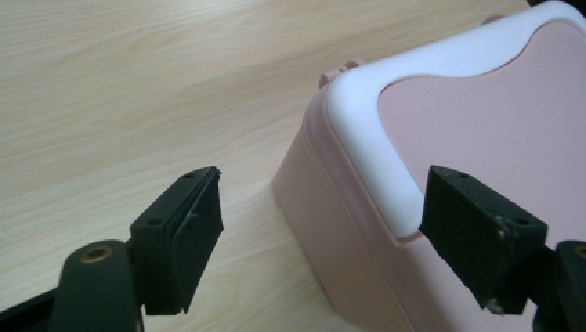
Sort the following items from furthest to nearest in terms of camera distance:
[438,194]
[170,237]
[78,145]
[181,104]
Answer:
1. [181,104]
2. [78,145]
3. [438,194]
4. [170,237]

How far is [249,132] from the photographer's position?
0.286 m

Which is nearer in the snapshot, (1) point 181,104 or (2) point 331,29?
(1) point 181,104

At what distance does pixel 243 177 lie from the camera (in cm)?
27.1

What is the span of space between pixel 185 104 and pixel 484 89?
236mm

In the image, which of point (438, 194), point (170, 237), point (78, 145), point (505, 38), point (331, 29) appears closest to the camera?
point (170, 237)

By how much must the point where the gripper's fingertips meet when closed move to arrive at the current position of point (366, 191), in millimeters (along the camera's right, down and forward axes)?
(23, 4, 20)

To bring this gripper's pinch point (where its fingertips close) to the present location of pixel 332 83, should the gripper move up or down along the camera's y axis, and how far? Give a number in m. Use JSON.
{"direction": "up", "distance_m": 0.046}

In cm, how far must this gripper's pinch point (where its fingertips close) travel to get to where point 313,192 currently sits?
7.4

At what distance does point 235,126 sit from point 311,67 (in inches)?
4.42

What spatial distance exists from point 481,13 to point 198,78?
1.372ft

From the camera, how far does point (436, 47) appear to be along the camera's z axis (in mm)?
159

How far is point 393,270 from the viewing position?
135 millimetres

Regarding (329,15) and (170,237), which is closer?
(170,237)

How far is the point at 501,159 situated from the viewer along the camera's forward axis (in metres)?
0.151

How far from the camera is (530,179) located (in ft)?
0.499

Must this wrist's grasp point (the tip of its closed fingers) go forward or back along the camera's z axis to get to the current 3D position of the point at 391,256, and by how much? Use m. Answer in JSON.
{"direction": "forward", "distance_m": 0.020}

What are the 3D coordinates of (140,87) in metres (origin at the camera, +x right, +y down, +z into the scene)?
(-0.140, -0.072, 0.273)

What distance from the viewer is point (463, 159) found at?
0.475 feet

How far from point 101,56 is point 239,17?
143 millimetres

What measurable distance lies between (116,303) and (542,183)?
0.621ft

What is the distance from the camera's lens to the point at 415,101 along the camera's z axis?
14.6 cm

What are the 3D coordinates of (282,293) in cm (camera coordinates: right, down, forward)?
(-0.9, 10.5, 24.7)

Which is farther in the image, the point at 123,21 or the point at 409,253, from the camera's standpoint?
the point at 123,21

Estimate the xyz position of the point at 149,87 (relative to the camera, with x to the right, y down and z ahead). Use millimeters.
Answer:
(-132, -72, 276)

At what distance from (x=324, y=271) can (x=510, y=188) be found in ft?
0.458

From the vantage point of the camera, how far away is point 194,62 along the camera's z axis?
0.969 ft
